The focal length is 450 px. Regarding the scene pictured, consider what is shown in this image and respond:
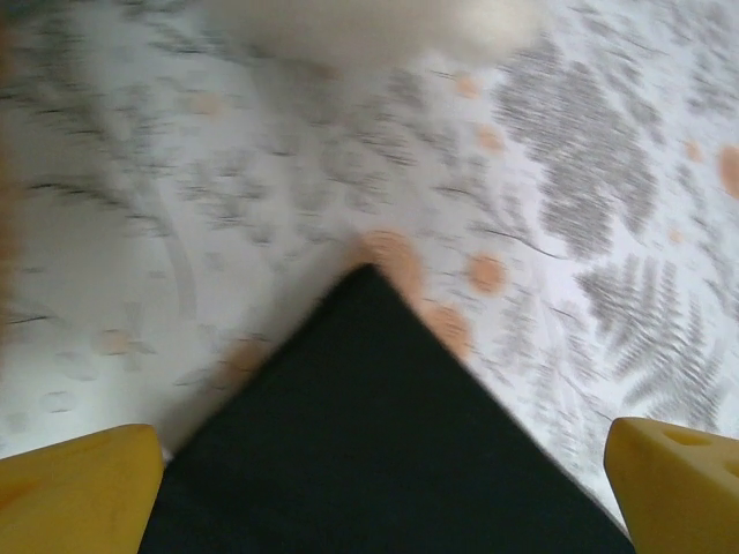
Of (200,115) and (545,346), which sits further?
(545,346)

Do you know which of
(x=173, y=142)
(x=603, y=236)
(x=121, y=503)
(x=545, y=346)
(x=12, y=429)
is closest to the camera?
(x=121, y=503)

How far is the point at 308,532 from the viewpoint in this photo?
167mm

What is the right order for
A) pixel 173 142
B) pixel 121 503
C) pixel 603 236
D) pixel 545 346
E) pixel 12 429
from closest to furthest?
pixel 121 503
pixel 12 429
pixel 173 142
pixel 545 346
pixel 603 236

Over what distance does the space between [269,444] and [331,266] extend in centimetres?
7.2

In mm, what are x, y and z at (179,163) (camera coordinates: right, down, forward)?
(-69, -41, 159)

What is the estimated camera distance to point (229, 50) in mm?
169

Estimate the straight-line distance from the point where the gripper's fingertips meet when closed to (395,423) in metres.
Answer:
0.098

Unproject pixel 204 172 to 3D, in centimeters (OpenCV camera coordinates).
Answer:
(-6.1, -3.8, 16.2)

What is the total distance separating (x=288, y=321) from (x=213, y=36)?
0.111 m

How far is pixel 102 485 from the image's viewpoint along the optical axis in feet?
0.250

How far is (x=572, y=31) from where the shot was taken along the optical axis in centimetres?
26.0

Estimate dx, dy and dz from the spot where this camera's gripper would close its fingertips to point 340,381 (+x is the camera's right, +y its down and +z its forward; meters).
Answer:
(-0.015, 0.007, 0.085)

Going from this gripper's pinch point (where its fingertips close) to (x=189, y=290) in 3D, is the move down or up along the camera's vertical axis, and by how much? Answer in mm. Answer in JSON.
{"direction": "up", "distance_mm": 30}

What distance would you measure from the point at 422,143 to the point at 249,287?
10.2 cm

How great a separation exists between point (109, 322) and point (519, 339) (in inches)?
7.00

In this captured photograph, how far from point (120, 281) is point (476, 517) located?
7.02 inches

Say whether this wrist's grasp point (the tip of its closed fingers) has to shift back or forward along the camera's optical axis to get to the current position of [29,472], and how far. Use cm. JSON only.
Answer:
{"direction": "back", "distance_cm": 2.2}

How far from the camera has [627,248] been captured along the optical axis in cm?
26.8

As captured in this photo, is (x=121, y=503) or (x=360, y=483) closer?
(x=121, y=503)

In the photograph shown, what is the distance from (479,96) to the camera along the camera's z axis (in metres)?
0.224

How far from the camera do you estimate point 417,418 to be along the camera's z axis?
19.3 cm

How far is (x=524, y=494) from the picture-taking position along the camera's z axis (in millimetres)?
217

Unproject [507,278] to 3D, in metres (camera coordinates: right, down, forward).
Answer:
(0.067, 0.000, 0.223)

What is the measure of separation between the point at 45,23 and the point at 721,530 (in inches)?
8.32

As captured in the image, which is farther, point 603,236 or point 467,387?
point 603,236

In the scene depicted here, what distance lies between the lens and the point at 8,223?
136mm
